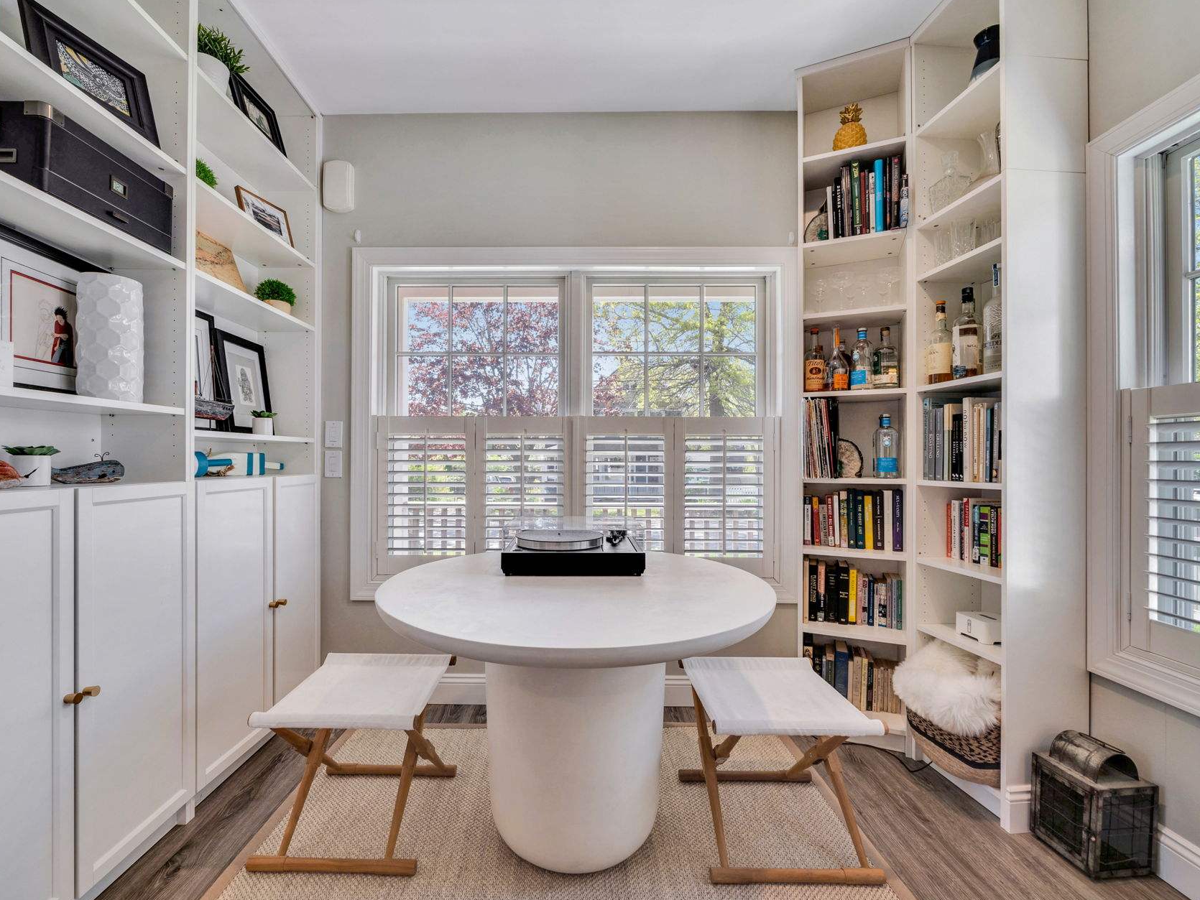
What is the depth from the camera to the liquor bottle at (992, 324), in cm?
184.4
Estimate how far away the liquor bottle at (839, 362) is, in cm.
231.1
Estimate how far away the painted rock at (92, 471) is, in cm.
146.1
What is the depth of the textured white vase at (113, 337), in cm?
147.5
